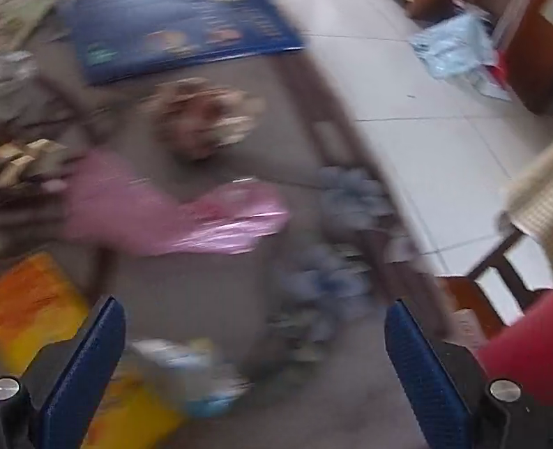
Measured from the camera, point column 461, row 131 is 174.6 cm away.
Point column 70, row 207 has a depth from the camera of 26.3 cm.
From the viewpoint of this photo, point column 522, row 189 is 63.4 cm away.
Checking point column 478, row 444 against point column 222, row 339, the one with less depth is point column 478, row 444.
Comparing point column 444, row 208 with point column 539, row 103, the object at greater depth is point column 539, row 103.
